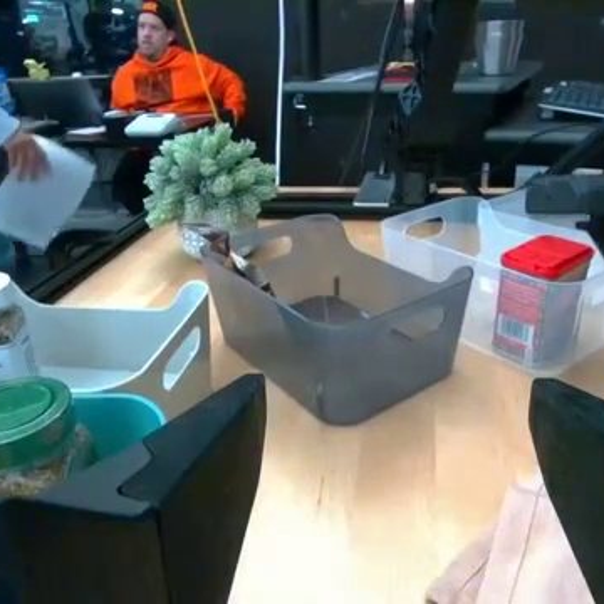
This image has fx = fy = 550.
Look at the small jar at <19, 442>: is the red-capped jar at <544, 265> to its left or its right in the photo?
=> right
In the image, going from the small jar at <19, 442> to the red-capped jar at <544, 265>, is the direction up or down?
=> up
Does sliding the small jar at <19, 442> across to the red-capped jar at <544, 265> bring it closer to the camera or take it farther from the camera?
=> farther
if the fingers only open to 0.12 m, is the red-capped jar at <544, 265> narrow enough for them? True or false?
=> true
